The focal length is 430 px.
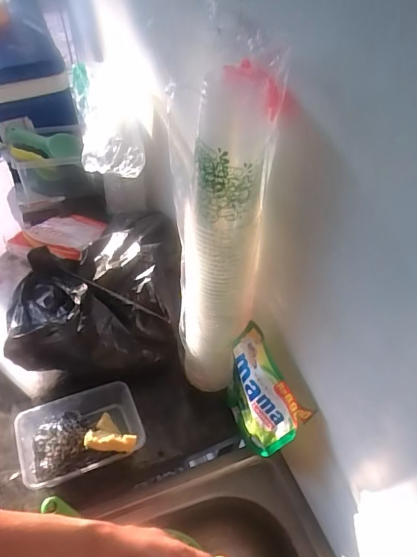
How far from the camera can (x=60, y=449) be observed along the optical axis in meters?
0.606

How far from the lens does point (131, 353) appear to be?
704 millimetres

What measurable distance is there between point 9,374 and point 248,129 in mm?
546

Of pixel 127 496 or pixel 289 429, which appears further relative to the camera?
pixel 127 496

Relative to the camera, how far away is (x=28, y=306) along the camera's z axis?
2.257 ft

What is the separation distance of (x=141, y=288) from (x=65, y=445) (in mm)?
269

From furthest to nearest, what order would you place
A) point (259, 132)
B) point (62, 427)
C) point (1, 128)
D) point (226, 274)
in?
point (1, 128) → point (62, 427) → point (226, 274) → point (259, 132)

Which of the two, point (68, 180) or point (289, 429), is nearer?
point (289, 429)

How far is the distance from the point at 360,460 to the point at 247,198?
12.10 inches

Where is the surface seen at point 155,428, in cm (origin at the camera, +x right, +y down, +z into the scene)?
(-8.6, 24.4, 70.4)

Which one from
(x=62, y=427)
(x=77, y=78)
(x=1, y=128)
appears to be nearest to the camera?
(x=62, y=427)

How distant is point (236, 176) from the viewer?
1.428ft

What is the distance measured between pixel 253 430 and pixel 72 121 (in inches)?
33.15

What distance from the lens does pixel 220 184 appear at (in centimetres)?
44.4

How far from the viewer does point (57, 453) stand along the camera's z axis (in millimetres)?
602

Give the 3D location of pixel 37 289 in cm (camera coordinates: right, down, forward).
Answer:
(-30.8, 2.0, 77.7)

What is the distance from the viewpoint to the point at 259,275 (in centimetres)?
55.0

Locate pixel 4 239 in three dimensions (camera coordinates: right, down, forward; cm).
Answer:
(-41.2, -7.9, 87.2)

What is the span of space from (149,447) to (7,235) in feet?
1.708

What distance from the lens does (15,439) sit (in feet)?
2.145

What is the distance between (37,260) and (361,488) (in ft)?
2.037

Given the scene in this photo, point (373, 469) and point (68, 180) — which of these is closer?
point (373, 469)

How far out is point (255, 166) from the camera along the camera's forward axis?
1.408 feet
